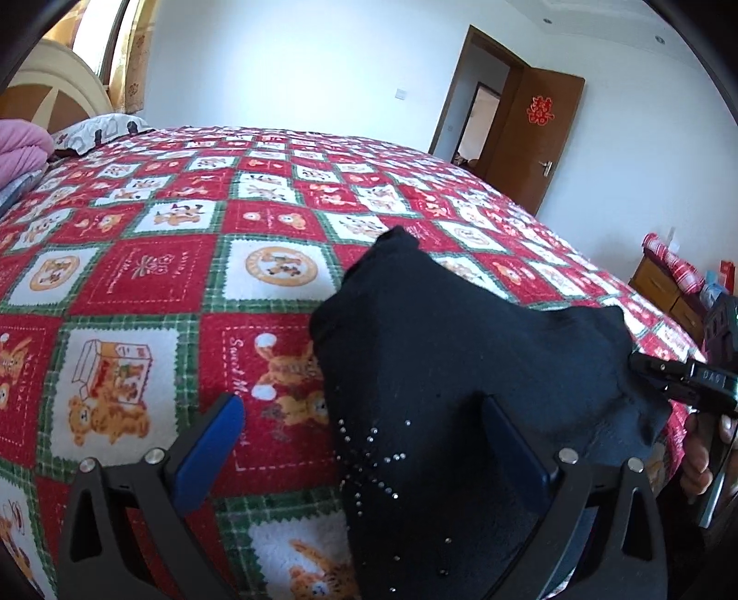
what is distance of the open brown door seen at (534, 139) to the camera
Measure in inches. Roughly 74.7 in from the viewpoint.
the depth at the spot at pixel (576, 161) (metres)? It's roughly 1.632 m from the lens.
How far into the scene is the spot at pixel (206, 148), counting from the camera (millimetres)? The camera is 486 mm from the spot at pixel (206, 148).
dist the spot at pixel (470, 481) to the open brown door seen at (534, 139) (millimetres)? Approximately 2969 mm.
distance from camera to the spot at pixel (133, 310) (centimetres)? Its depth is about 12.1 cm.
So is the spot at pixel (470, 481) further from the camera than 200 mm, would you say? No
